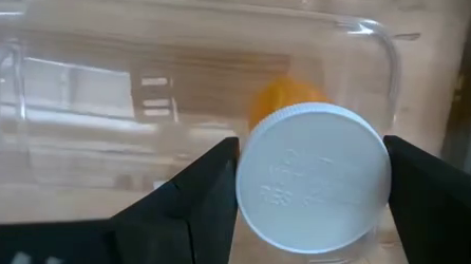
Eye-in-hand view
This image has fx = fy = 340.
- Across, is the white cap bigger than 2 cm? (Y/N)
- Y
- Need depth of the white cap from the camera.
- 9.2 cm
